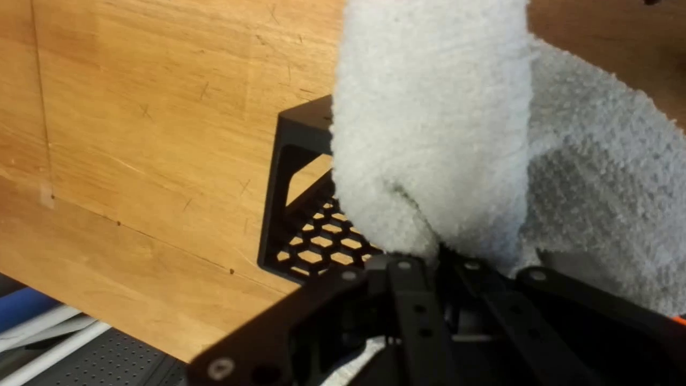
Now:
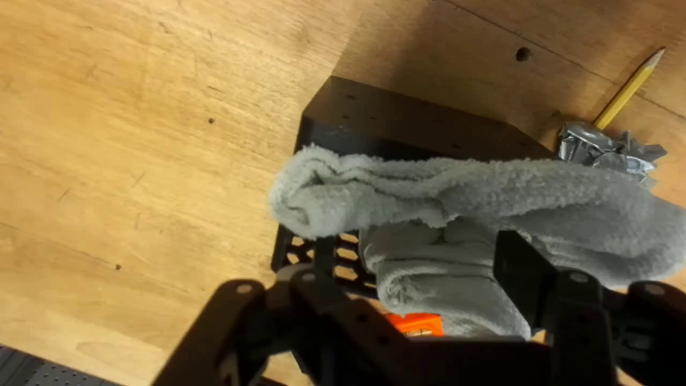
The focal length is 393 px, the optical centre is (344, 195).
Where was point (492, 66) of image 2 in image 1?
[610, 17]
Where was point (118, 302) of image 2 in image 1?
[233, 306]
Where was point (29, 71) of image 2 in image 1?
[159, 97]
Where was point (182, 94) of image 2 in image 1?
[278, 100]
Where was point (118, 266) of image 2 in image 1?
[231, 270]
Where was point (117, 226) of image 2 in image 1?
[230, 232]
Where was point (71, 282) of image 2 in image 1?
[195, 286]
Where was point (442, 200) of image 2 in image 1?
moved
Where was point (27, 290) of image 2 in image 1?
[163, 293]
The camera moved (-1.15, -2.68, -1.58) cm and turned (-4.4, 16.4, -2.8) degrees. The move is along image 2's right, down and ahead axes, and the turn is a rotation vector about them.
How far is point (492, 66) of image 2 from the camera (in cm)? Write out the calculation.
Same point in image 1: (610, 17)
Lens distortion: small
Without the rotation = (610, 17) rotated by (4.4, -16.4, 2.8) degrees = (483, 16)
Parallax in y = 16 - 66 = -50 px
Pixels from centre = 16 - 195 = -179 px
Depth = (focal length * move down - pixels from centre * move ahead) / parallax = (393 * (-2.68) - (-179) * (-1.58)) / (-50) = (-1053.24 - 282.82) / (-50) = -1336.06 / (-50) = 26.7 cm
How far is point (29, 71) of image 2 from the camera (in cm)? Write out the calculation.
Same point in image 1: (159, 97)
Lens distortion: small
Without the rotation = (159, 97) rotated by (4.4, -16.4, 2.8) degrees = (-5, 25)
Parallax in y = 25 - 71 = -46 px
Pixels from centre = 25 - 195 = -170 px
Depth = (focal length * move down - pixels from centre * move ahead) / parallax = (393 * (-2.68) - (-170) * (-1.58)) / (-46) = (-1053.24 - 268.6) / (-46) = -1321.84 / (-46) = 28.7 cm
